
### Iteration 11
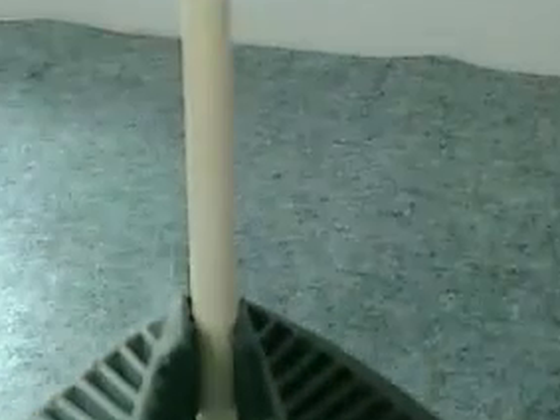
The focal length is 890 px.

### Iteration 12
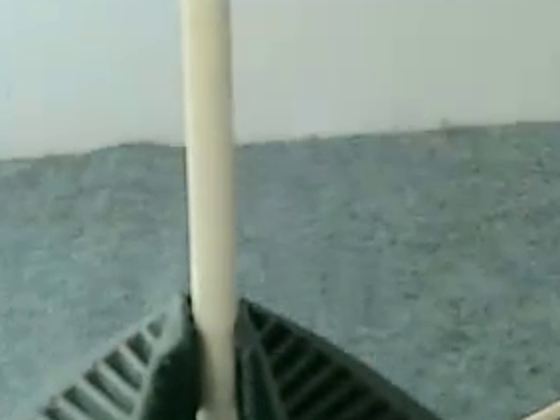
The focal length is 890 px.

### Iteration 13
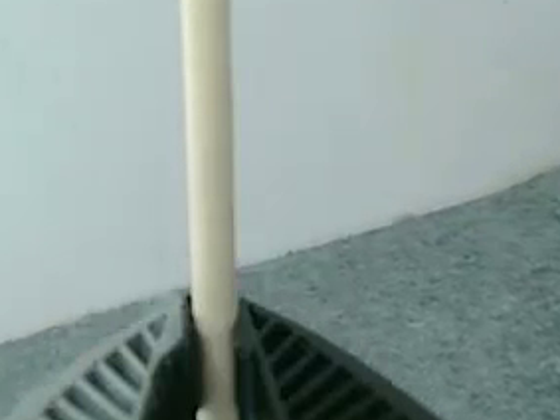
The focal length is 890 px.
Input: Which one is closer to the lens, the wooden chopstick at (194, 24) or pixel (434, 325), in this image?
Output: the wooden chopstick at (194, 24)
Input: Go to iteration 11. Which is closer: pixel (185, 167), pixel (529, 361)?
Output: pixel (529, 361)
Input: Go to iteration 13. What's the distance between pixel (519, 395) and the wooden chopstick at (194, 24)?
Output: 334 mm
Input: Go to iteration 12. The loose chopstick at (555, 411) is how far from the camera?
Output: 347 mm
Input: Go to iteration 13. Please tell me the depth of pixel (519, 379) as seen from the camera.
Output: 414 mm
